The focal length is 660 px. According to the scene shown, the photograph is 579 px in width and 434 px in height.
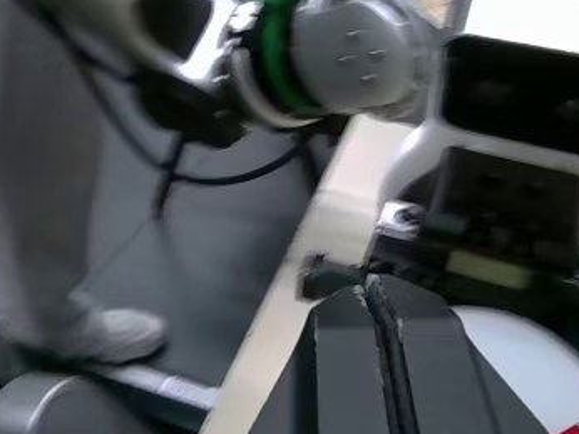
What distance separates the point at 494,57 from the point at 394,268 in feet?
0.186

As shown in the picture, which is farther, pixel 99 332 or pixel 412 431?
pixel 99 332

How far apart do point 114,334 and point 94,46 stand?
0.907 metres

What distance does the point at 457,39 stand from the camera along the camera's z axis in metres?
0.127

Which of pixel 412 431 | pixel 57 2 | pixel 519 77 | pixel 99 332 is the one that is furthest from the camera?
pixel 99 332

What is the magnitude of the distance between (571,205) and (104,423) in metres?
0.363

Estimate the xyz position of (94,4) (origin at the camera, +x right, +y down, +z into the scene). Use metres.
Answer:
(-0.089, -0.097, 0.310)

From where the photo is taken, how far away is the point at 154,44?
13.10 inches

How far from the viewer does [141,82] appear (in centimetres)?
35.2

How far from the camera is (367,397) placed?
66 mm

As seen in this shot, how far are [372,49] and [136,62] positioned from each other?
132mm

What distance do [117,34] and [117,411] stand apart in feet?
0.841

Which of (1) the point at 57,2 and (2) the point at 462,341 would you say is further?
(1) the point at 57,2

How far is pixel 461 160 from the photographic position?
164mm

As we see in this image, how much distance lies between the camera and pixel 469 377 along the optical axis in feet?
0.223

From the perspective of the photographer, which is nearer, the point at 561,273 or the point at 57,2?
the point at 561,273

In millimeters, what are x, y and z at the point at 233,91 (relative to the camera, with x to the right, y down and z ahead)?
(-28, -61, 327)

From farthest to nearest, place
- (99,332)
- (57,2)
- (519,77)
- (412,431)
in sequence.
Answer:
(99,332) > (57,2) > (519,77) > (412,431)

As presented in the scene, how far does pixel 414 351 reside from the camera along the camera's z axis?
0.233 ft

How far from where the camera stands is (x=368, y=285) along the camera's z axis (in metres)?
0.095

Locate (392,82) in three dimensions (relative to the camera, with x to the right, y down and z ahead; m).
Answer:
(0.042, -0.055, 0.274)

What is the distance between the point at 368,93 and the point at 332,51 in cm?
2.3

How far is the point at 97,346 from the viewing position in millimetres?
1148
